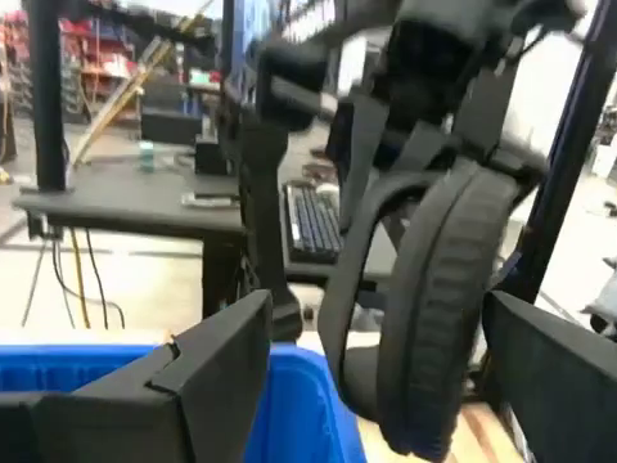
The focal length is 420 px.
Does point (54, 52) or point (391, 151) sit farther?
point (54, 52)

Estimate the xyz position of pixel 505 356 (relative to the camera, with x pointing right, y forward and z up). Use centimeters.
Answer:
(4.4, 9.0, -2.8)

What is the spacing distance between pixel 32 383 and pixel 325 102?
33.1cm

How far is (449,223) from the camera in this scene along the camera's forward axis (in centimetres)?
10.5

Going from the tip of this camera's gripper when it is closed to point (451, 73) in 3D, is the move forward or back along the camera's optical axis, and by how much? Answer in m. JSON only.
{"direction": "forward", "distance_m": 0.128}

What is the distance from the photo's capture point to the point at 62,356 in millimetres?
359

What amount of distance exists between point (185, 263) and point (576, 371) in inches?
115.11

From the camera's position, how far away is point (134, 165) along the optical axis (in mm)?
1093

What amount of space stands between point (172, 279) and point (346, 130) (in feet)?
8.40

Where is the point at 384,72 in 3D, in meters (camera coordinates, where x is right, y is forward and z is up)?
(0.046, 0.244, 0.094)

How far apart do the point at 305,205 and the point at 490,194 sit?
3.442 feet

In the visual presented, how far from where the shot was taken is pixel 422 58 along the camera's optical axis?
0.768 feet

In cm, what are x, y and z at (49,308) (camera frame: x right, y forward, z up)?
(-129.5, 218.1, -38.5)

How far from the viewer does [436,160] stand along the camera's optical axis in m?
0.23

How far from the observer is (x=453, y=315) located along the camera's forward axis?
101 mm

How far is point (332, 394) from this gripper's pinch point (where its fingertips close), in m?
0.26

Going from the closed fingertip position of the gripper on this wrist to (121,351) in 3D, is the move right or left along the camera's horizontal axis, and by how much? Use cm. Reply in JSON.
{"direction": "left", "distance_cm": 17.7}

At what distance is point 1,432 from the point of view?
0.04 meters

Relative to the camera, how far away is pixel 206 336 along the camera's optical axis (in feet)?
0.26

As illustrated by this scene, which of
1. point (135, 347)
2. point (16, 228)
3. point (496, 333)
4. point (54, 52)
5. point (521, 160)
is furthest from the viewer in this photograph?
point (16, 228)

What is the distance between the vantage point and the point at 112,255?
2827mm

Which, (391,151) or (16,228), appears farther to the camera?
(16,228)

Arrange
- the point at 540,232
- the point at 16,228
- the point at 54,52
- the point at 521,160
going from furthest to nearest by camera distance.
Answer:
the point at 16,228 → the point at 54,52 → the point at 540,232 → the point at 521,160

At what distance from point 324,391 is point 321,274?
48.7 cm

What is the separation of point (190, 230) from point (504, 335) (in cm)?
78.6

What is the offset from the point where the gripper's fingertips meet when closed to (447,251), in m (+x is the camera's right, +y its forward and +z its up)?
(0.016, -0.005, 0.015)

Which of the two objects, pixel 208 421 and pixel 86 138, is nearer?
pixel 208 421
